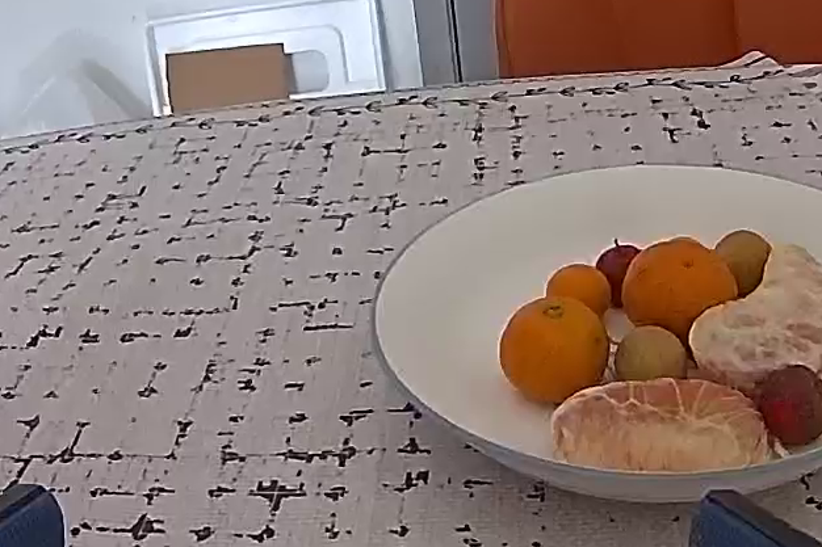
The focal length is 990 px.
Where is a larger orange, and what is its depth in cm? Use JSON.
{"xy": [674, 278], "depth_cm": 33.8}
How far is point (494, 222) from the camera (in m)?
0.41
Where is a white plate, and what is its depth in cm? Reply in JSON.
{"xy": [456, 285], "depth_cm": 38.3}
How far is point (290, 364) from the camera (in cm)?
39.4
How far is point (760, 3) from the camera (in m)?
0.87
